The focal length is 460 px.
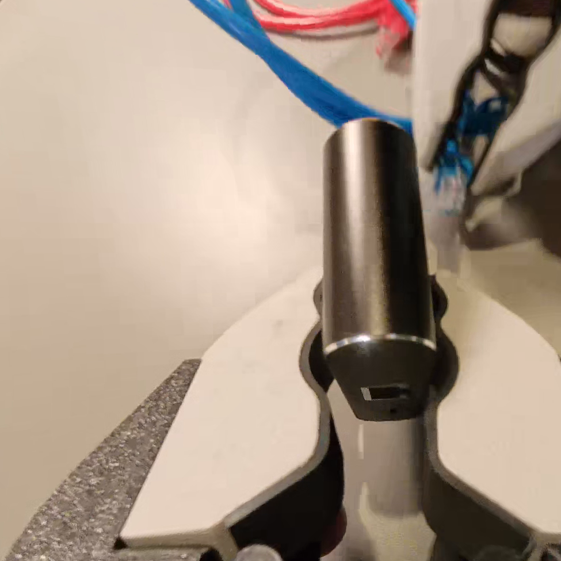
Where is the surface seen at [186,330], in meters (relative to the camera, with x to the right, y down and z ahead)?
(-0.035, 0.022, 0.201)

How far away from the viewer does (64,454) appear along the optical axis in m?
0.187

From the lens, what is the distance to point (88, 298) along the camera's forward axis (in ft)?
0.728

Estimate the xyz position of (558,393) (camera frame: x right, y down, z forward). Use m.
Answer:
(0.051, 0.021, 0.074)

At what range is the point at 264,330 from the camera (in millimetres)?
104

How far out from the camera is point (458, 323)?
9.6 cm

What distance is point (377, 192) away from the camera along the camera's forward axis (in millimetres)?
92

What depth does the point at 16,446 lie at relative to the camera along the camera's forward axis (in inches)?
7.62

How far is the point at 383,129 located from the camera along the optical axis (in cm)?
9.9

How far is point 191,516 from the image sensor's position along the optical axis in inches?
2.62

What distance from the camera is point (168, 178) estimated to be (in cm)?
24.9
